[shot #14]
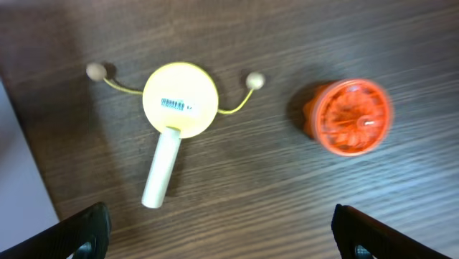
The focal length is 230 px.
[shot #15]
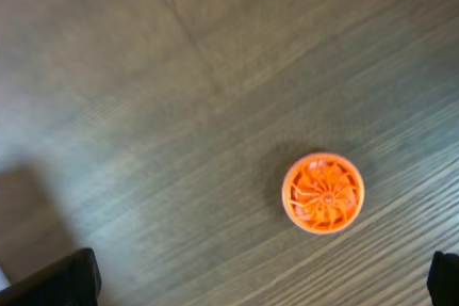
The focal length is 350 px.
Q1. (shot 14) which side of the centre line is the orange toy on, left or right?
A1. Right.

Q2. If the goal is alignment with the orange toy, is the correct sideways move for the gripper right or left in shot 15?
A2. Right.

